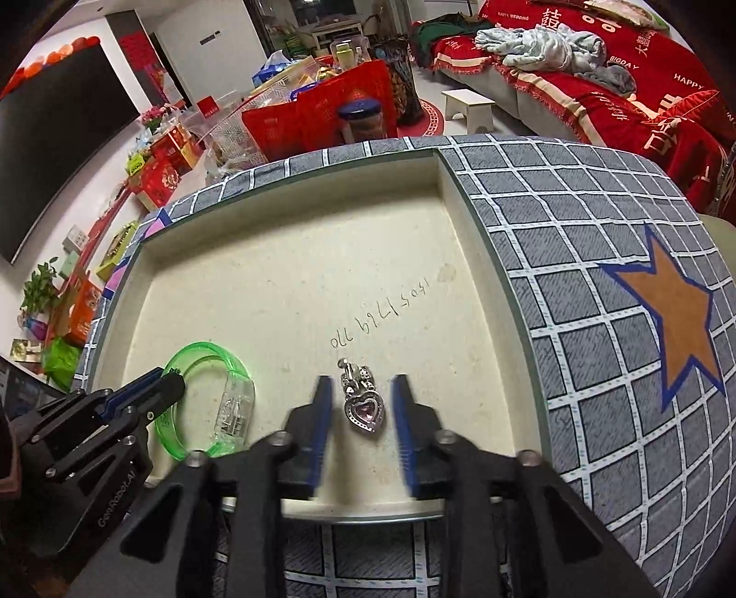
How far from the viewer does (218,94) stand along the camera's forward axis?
50.6cm

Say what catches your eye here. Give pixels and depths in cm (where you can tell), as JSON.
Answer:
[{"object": "pink heart stone", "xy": [363, 405], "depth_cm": 12.6}, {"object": "orange star", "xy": [676, 322]}, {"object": "grey checked cloth", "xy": [575, 239], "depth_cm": 15.2}]

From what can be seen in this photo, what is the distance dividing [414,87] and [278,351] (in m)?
0.83

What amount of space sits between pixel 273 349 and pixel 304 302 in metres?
0.03

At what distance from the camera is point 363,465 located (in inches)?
4.59

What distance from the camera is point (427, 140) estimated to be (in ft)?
0.78

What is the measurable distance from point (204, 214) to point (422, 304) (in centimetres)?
19.3

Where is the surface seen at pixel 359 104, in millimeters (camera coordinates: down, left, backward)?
(-436, 2, -469)

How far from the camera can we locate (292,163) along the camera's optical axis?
265 mm

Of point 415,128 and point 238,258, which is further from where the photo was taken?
point 415,128

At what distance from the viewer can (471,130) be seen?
1.19 metres

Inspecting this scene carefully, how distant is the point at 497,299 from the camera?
0.12 meters

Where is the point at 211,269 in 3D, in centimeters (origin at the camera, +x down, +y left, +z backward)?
(-3.7, 12.3, -20.8)

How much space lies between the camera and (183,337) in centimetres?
18.0

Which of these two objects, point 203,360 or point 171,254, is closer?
point 203,360

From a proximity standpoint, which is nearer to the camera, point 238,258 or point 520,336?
point 520,336

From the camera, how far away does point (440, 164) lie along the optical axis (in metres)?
0.17
